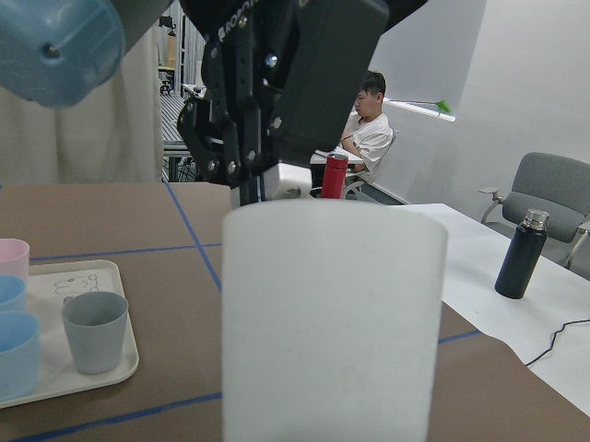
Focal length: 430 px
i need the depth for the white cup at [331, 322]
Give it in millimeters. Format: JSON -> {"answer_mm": 129}
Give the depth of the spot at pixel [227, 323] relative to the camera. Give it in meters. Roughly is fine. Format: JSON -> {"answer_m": 0.15}
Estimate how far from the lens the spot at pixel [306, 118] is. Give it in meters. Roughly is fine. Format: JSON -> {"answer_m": 0.19}
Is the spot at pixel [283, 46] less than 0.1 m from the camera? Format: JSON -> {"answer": false}
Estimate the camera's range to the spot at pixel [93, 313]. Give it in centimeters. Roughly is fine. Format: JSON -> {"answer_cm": 56}
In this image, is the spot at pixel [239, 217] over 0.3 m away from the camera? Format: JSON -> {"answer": false}
